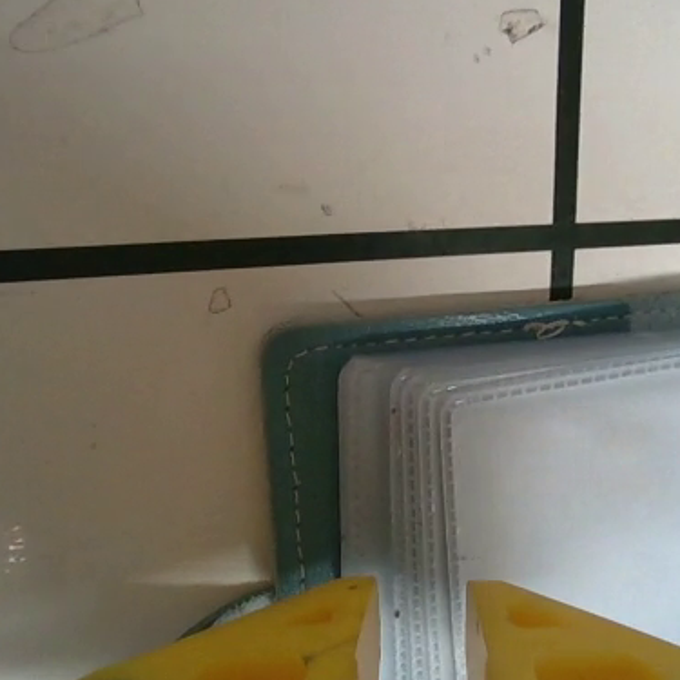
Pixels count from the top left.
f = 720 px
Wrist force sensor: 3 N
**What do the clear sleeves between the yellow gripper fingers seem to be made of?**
Clear plastic

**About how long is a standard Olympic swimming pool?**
50 metres

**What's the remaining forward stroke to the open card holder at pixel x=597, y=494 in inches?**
0.6

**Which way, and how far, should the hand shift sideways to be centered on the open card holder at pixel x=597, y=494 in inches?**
1.0 right

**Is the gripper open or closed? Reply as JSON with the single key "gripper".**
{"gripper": "open"}

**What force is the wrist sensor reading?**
The wrist force sensor reads 3 N.

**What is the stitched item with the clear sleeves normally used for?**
Holding cards

